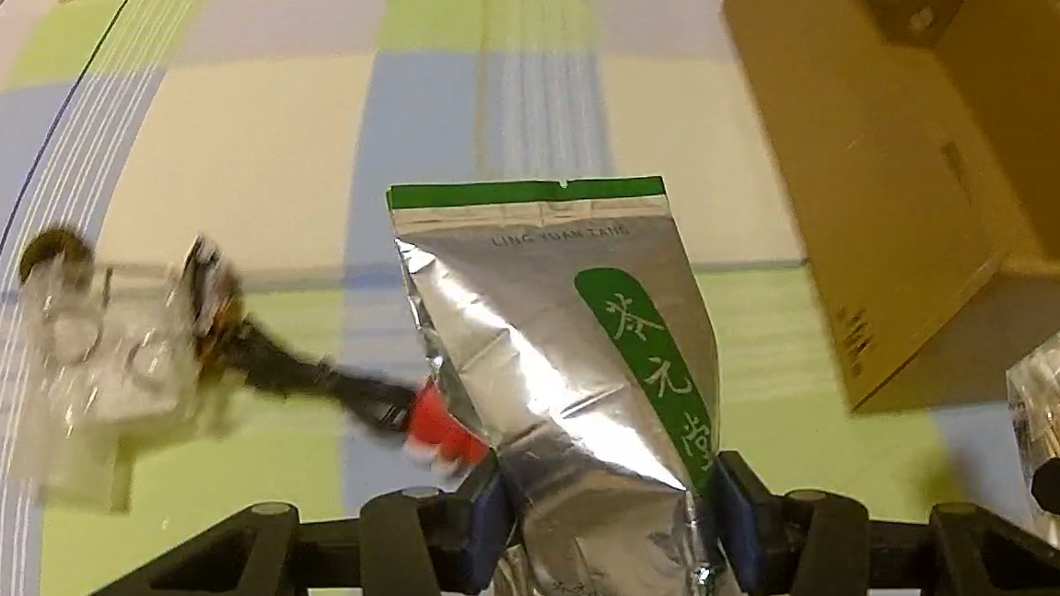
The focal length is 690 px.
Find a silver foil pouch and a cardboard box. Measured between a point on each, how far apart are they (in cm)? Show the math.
Silver foil pouch: at (557, 308), depth ~ 14.2 cm
Cardboard box: at (869, 54), depth ~ 30.3 cm
Offset across the image ~ 18.0 cm
Depth offset = 30.3 - 14.2 = 16.1 cm
Total distance = sqrt(offset across the image**2 + depth offset**2) = sqrt(18.0**2 + 16.1**2) = 24.1 cm
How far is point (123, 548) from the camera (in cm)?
22.3
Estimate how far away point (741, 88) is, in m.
0.458
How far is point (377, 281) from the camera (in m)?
0.322
